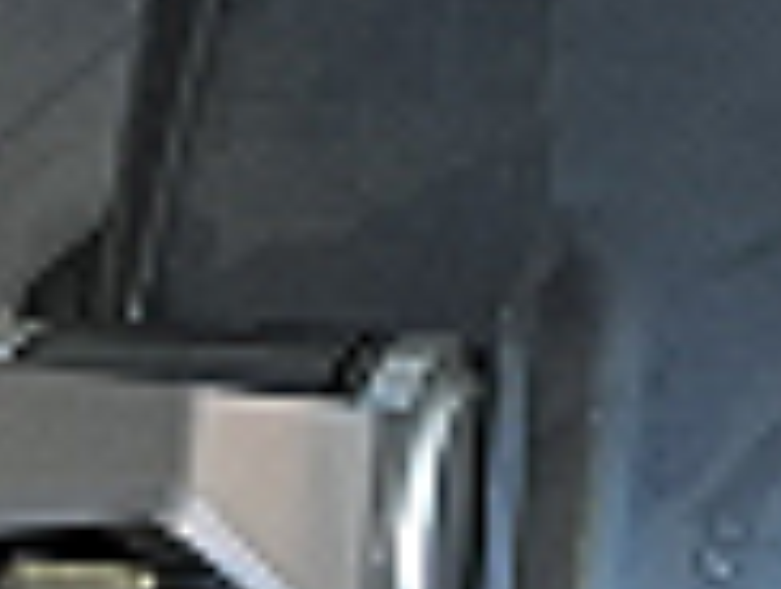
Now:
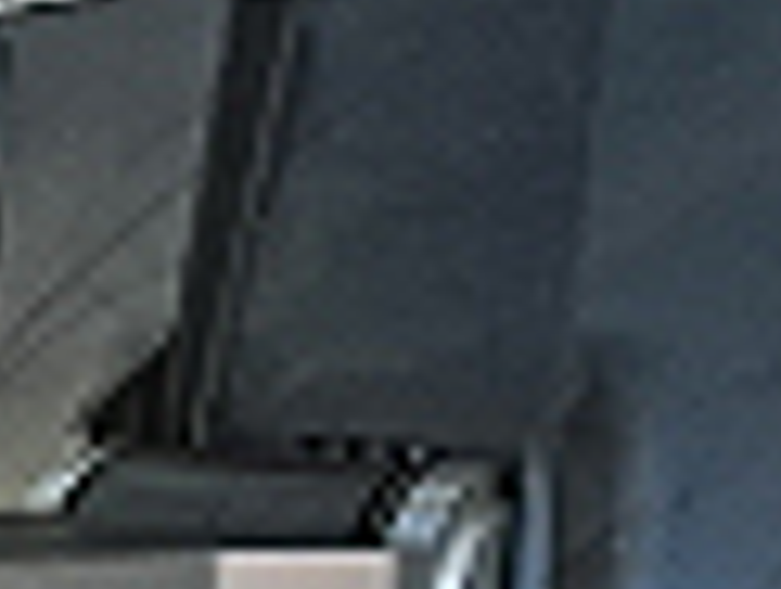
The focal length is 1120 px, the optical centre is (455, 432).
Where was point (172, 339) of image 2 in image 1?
[107, 219]
